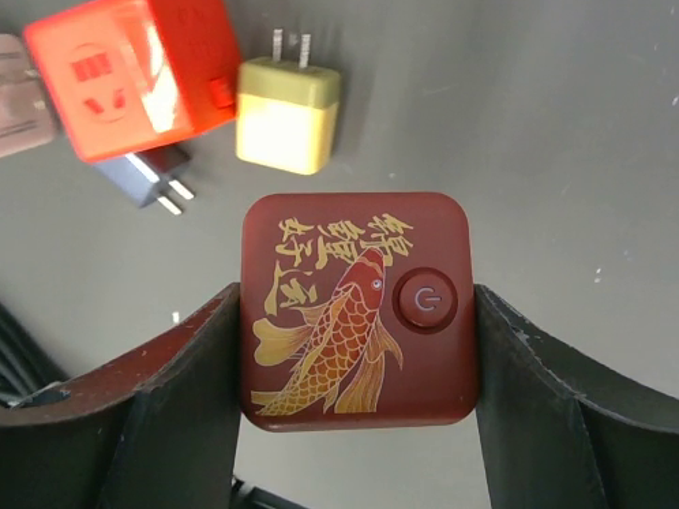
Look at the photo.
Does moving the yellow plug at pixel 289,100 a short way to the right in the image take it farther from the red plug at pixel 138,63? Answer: yes
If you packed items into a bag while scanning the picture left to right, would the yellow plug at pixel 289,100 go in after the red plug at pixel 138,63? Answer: yes
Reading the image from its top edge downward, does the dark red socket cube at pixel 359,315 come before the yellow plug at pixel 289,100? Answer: no
